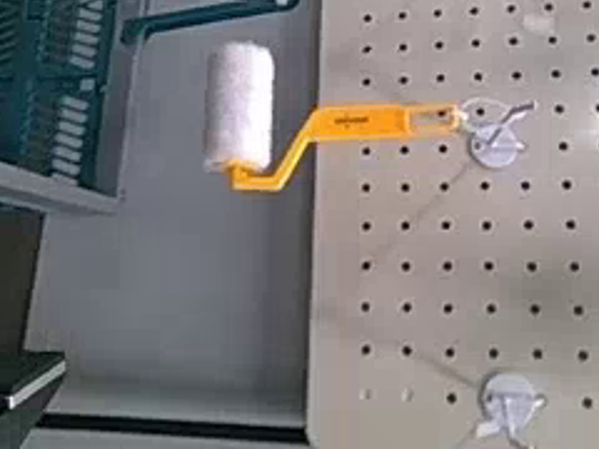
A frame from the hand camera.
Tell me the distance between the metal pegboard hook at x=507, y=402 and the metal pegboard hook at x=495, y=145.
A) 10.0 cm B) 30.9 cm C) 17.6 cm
C
